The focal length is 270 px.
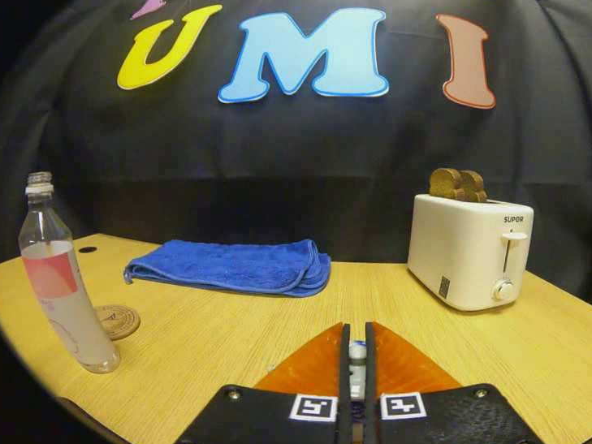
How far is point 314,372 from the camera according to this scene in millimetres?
93

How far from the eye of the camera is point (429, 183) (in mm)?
453

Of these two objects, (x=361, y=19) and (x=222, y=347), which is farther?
(x=361, y=19)

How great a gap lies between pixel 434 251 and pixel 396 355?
0.285 meters

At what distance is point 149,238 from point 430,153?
678mm

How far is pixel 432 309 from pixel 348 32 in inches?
24.53

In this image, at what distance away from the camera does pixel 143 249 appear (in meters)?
0.549

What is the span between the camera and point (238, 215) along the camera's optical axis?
52.2cm

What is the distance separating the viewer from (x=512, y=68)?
0.364 m

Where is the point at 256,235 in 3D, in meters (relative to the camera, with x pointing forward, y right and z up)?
(0.529, -0.082, -0.032)

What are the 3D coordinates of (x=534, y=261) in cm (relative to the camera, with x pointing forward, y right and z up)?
(41.7, 55.7, -11.9)

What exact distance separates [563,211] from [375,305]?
53.5 centimetres

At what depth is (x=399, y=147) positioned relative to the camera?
44.5 cm

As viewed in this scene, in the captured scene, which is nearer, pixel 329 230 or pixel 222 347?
pixel 222 347

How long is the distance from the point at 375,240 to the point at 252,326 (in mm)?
314

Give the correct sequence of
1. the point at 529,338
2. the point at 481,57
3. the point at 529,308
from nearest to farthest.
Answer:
the point at 529,338, the point at 529,308, the point at 481,57

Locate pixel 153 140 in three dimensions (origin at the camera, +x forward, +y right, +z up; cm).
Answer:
(50.4, -33.7, 20.1)

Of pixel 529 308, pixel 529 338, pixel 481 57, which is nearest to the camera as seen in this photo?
pixel 529 338

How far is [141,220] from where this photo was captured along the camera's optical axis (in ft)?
1.865

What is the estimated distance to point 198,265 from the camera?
41.7 cm

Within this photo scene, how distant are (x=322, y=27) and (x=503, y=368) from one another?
28.43 inches

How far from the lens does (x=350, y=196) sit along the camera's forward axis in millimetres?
478

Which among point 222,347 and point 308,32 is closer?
point 222,347
